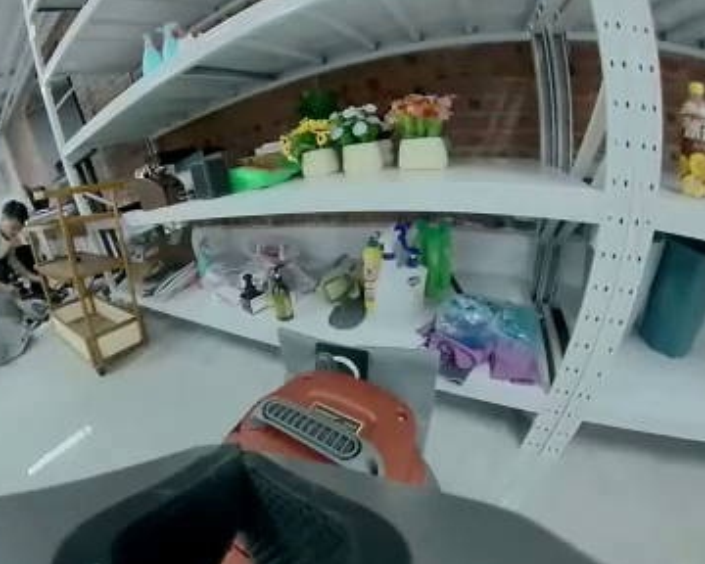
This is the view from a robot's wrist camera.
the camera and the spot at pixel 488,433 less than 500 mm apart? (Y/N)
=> N
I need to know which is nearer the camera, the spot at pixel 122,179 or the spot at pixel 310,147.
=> the spot at pixel 310,147
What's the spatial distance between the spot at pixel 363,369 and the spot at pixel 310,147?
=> ~695 mm
